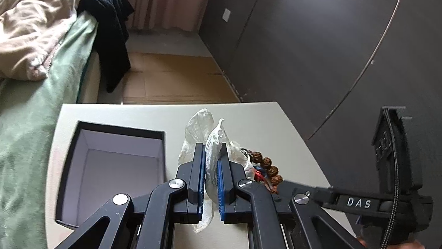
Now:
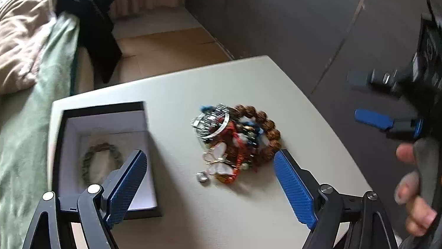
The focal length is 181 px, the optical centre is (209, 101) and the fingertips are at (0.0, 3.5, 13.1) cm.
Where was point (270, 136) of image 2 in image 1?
[274, 182]
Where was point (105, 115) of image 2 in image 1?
[121, 136]
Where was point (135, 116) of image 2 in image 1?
[152, 144]
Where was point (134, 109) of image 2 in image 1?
[152, 137]
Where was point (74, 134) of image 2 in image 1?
[84, 147]
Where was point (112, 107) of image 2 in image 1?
[131, 130]
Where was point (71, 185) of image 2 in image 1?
[75, 196]
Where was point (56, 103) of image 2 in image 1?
[66, 107]
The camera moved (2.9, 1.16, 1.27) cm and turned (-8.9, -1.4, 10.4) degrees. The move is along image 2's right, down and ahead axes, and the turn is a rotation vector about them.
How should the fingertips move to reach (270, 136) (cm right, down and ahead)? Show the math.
Match in image 1: (274, 182)
Lens distortion: too large to triangulate
Depth ~ 23.4 cm
Right of the camera ~ 8.4 cm
Down from the camera ~ 4.8 cm
From the fingertips = (right, down, depth) - fingertips = (8.4, 4.8, 23.4) - (0.0, 3.5, 13.1) = (8.4, 1.3, 10.3) cm
Would the fingertips close on that exact spot? no
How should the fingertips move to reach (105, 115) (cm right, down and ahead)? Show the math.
Match in image 1: (121, 136)
Lens distortion: too large to triangulate
Depth ~ 18.0 cm
Right of the camera ~ -11.7 cm
Down from the camera ~ 1.6 cm
From the fingertips = (right, down, depth) - fingertips = (-11.7, 1.6, 18.0) - (0.0, 3.5, 13.1) = (-11.7, -1.9, 4.9) cm
Would the fingertips close on that exact spot? no
